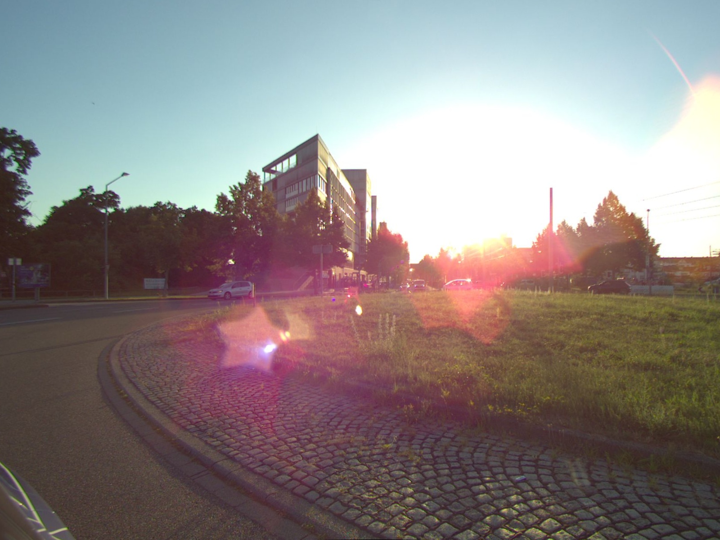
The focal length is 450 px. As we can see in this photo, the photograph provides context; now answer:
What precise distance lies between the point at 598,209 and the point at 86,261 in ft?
234

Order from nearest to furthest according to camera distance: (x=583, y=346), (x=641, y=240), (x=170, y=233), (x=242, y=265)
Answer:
(x=583, y=346), (x=170, y=233), (x=242, y=265), (x=641, y=240)

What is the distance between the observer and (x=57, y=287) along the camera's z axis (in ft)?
166

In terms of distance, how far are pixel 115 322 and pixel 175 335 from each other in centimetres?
656

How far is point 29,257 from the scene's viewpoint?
159 feet

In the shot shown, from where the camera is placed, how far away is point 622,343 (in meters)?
7.44

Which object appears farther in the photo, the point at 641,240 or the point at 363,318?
the point at 641,240

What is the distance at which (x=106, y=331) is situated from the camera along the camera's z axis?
13.3 metres

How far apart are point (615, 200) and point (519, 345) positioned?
2778 inches

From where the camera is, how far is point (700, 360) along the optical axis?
5.86m

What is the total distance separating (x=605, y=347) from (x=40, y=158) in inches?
2043

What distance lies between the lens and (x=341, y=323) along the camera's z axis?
448 inches

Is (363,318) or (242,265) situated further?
(242,265)

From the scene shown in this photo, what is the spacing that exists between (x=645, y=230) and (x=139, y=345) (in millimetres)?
70949

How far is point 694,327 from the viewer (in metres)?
9.18

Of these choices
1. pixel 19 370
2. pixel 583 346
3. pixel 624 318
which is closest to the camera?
pixel 583 346

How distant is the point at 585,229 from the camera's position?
67567 millimetres

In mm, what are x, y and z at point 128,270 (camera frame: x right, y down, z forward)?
(-33999, 67, 67697)

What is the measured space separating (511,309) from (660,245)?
64516 mm

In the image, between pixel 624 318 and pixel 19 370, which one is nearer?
pixel 19 370

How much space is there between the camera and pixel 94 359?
8.43 meters

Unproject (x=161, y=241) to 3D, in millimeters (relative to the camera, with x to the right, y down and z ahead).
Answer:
(-18546, -2614, 42932)

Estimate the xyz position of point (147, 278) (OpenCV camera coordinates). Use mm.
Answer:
(-35457, 1395, 76755)
